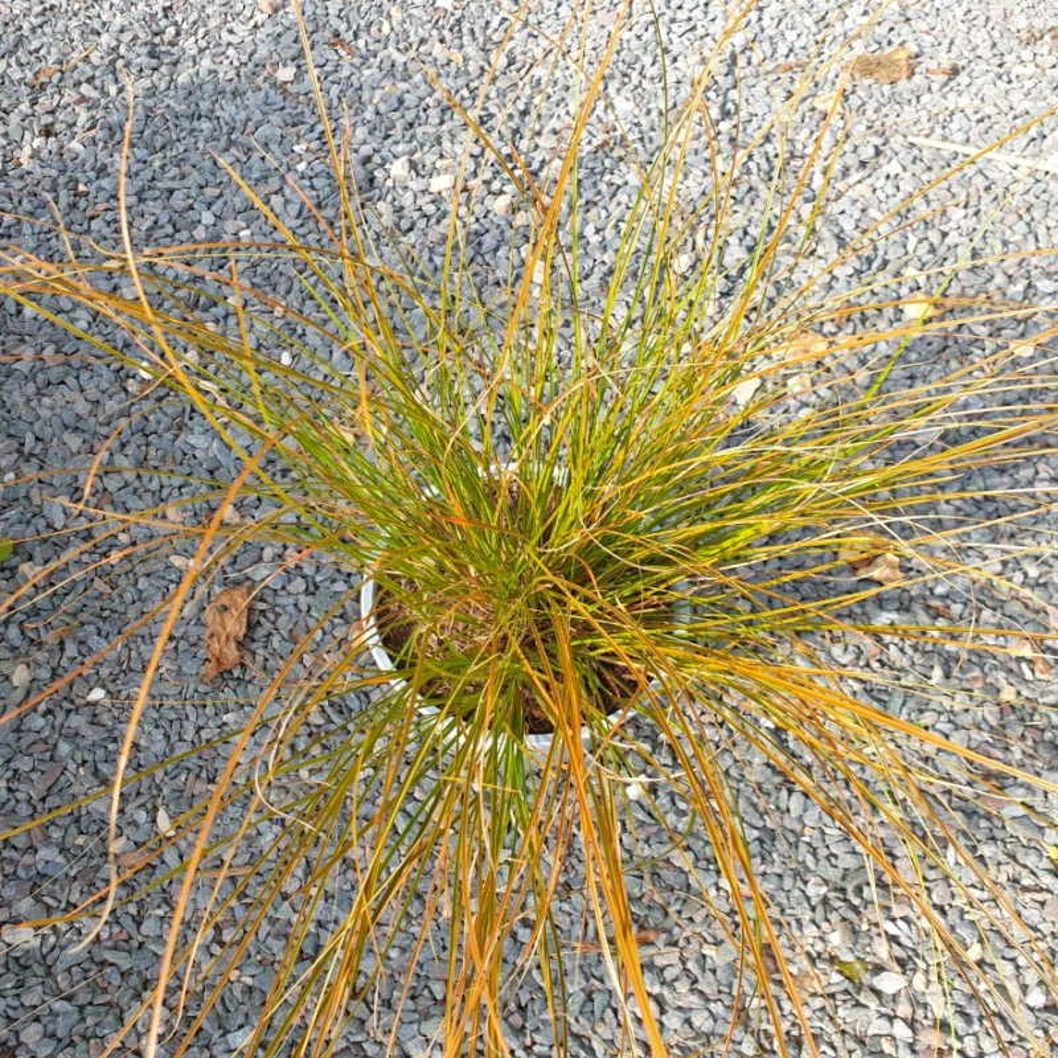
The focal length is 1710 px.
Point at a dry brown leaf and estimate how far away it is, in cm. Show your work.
Position in the image: (226, 630)
Edges: (213, 679), (238, 585)
Apparent size = √((238 − 213)² + (679 − 585)²) = 97 px
Real size ≈ 6.3 cm
Depth = focal length × real size / apparent size = 1710 × 6.3 / 97 = 111.1 cm
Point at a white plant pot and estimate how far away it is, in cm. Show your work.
Position in the image: (386, 661)
Edges: (360, 587), (585, 743)
Apparent size = √((585 − 360)² + (743 − 587)²) = 274 px
Real size ≈ 16.1 cm
Depth = focal length × real size / apparent size = 1710 × 16.1 / 274 = 100.5 cm
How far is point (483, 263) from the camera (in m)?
1.301
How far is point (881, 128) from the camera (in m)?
1.388
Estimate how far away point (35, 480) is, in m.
1.178
